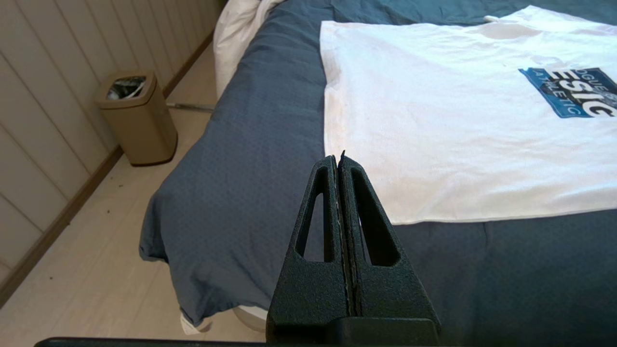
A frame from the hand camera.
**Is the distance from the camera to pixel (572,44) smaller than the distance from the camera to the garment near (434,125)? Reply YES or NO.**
NO

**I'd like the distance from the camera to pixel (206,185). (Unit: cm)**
38.7cm.

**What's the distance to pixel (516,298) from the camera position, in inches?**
13.7in from the camera.

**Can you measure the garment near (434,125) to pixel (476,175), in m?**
0.087m

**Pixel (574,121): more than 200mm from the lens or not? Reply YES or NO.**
YES

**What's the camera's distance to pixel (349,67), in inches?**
The camera is 19.6in from pixel (349,67).

